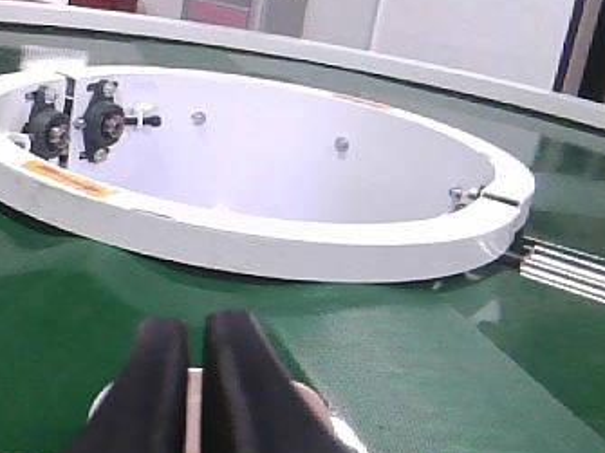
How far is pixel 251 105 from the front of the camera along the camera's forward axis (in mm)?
1193

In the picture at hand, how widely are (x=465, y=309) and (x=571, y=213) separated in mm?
370

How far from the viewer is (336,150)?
119.2cm

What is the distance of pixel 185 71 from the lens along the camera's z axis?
3.853 ft

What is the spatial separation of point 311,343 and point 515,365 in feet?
0.446

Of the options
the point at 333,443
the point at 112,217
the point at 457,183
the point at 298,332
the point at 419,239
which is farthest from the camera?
the point at 457,183

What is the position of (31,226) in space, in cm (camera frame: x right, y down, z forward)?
(-20.5, 0.1, 66.1)

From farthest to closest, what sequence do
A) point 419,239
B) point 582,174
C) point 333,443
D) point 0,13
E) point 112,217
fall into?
1. point 0,13
2. point 582,174
3. point 419,239
4. point 112,217
5. point 333,443

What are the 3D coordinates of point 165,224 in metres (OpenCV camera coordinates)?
(-0.098, -0.001, 0.633)

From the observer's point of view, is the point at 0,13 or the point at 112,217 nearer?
the point at 112,217

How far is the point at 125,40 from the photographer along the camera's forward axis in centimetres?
158.7

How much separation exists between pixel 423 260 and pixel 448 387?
0.495 ft

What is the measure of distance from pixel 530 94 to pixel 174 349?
154.9 centimetres

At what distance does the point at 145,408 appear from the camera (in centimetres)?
9.4

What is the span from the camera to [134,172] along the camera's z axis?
45.05 inches

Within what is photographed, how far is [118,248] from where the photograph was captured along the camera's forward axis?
2.125 ft

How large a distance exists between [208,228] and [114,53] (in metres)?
0.903

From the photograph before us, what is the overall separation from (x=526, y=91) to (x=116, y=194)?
3.606 feet

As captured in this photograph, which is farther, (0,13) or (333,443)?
(0,13)

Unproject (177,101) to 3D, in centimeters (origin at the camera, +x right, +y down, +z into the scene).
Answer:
(-16.4, -16.5, 116.1)

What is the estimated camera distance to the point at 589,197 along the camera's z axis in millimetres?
1090

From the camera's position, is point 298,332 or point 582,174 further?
point 582,174

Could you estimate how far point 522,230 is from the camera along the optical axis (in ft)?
2.969
